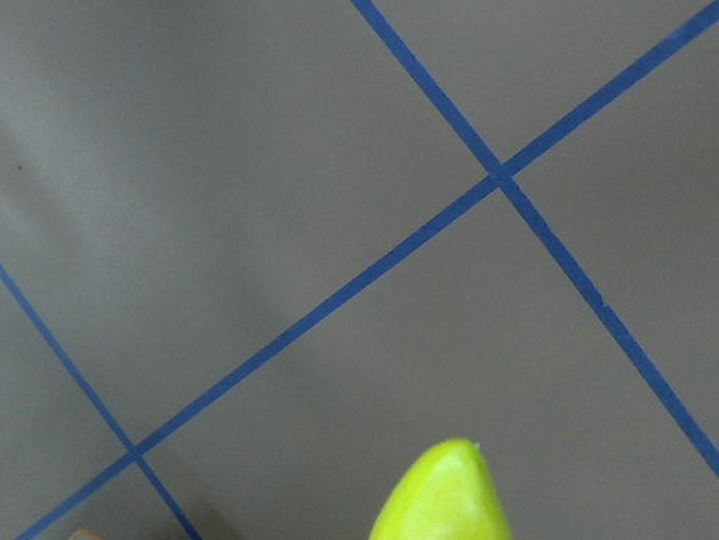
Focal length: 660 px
- measured depth of the point at (295, 204) (inches): 18.6
- depth to the point at (673, 287) (inches): 15.6
- the point at (231, 37) distance from lens (inches): 18.1
- distance from the point at (231, 37) to the point at (709, 440) (inches): 16.2
- viewer distance to the point at (709, 440) (inches): 16.1
